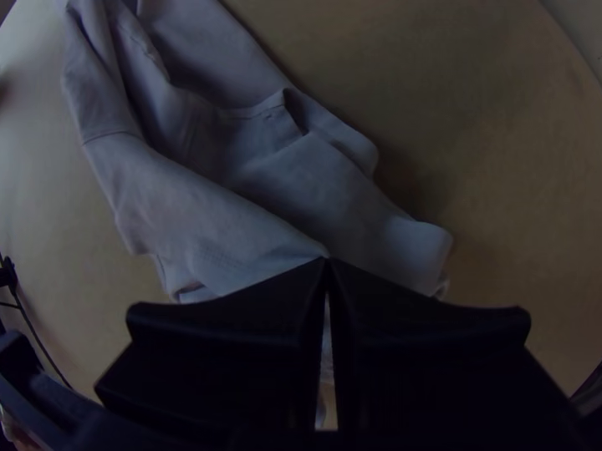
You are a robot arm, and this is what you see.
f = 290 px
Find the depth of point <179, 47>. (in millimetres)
182 mm.

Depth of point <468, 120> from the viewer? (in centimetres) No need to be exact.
17 cm.

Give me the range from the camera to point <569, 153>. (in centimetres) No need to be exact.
16 cm.

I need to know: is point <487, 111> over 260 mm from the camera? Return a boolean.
False

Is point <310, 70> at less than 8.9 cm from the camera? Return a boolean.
False

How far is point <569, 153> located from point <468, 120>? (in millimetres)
111 mm.

